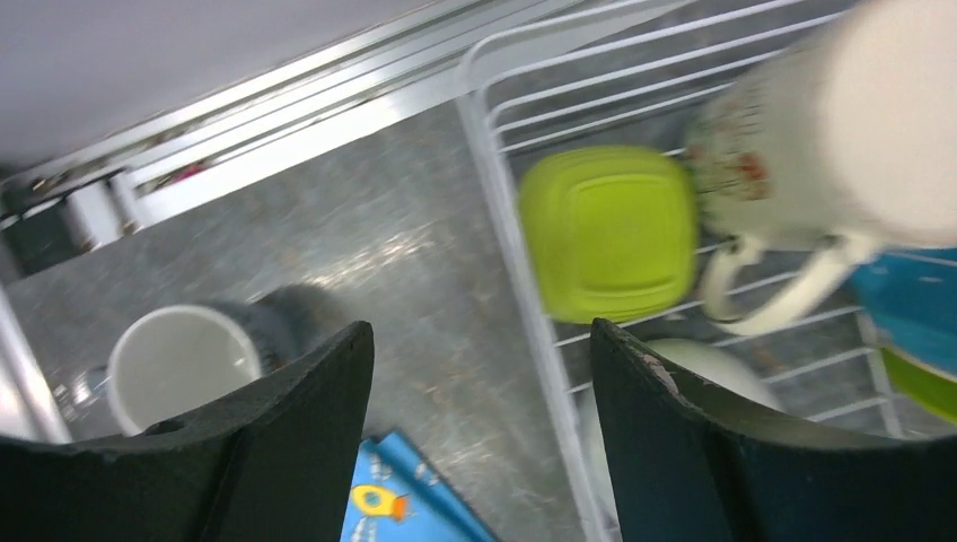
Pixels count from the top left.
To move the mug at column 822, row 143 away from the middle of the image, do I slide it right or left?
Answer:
right
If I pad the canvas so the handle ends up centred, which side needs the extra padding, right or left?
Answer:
right
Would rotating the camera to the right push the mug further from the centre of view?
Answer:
no
